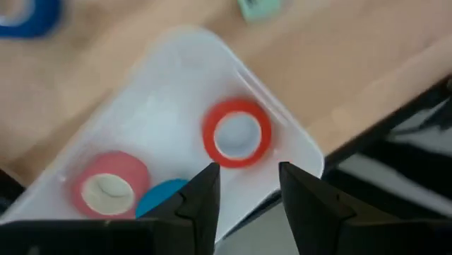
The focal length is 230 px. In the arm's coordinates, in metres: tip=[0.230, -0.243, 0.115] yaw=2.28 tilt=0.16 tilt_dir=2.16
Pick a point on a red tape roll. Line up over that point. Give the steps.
Red tape roll: at (236, 106)
Spot straight below the gripper: (220, 106)
Gap right in the image ≈ 0.015 m
Gap up in the image ≈ 0.000 m
Image right, in the arm's axes = (cos(yaw), sin(yaw)) = (cos(2.28), sin(2.28)) = (-0.651, 0.759)
Image up, in the arm's axes = (-sin(yaw), cos(yaw)) = (-0.759, -0.651)
Move = gap right · image right + gap up · image up = 0.015 · (-0.651, 0.759) + 0.000 · (-0.759, -0.651) = (-0.010, 0.011) m
New position = tip + move = (0.230, -0.243) + (-0.010, 0.011) = (0.220, -0.232) m
Length of the move = √((-0.010)² + 0.011²) = 0.015 m
Lined up before moving (within 0.02 m)? 0.015 < 0.02, so yes
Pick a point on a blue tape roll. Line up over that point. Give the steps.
Blue tape roll: at (164, 190)
Spot straight below the gripper: (220, 106)
Gap right in the image ≈ -0.056 m
Gap up in the image ≈ -0.072 m
Image right, in the arm's axes = (cos(yaw), sin(yaw)) = (cos(2.28), sin(2.28)) = (-0.651, 0.759)
Image up, in the arm's axes = (-sin(yaw), cos(yaw)) = (-0.759, -0.651)
Move = gap right · image right + gap up · image up = -0.056 · (-0.651, 0.759) + (-0.072) · (-0.759, -0.651) = (0.091, 0.004) m
New position = tip + move = (0.230, -0.243) + (0.091, 0.004) = (0.321, -0.239) m
Length of the move = √(0.091² + 0.004²) = 0.091 m
Lined up before moving (within 0.02 m)? 0.091 ≥ 0.02, so no
